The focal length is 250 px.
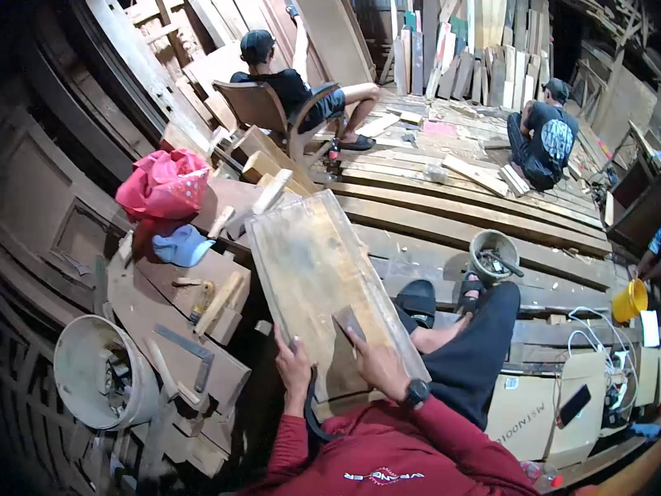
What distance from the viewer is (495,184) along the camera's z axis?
1.470 metres

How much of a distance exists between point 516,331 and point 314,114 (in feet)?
5.162

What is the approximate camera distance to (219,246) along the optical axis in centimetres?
77.7

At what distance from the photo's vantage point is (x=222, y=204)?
837 millimetres

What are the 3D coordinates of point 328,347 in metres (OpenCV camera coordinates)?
(-0.005, 0.227, 0.545)

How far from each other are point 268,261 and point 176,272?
34.1cm

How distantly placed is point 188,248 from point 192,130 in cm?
72.4

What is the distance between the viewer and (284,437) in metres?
0.402

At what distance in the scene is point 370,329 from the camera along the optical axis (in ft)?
1.838

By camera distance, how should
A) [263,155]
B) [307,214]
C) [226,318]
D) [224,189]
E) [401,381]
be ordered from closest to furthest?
[401,381]
[226,318]
[307,214]
[224,189]
[263,155]

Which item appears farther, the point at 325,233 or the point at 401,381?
the point at 325,233

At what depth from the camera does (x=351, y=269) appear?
0.629 m

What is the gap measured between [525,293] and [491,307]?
0.956 metres

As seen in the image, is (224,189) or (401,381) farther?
(224,189)

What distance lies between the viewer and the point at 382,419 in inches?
16.94

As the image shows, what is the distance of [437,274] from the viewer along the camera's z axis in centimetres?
135.5

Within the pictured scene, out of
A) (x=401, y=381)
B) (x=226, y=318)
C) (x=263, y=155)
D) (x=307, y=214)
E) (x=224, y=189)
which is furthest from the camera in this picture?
(x=263, y=155)

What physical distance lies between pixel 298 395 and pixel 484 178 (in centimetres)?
174.4

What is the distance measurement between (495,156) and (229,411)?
259.4cm

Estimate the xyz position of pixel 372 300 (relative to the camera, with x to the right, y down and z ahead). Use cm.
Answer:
(10.1, 12.6, 59.4)

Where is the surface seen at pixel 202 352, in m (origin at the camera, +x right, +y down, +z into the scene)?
(-0.338, 0.275, 0.565)

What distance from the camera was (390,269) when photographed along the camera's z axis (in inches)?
55.67
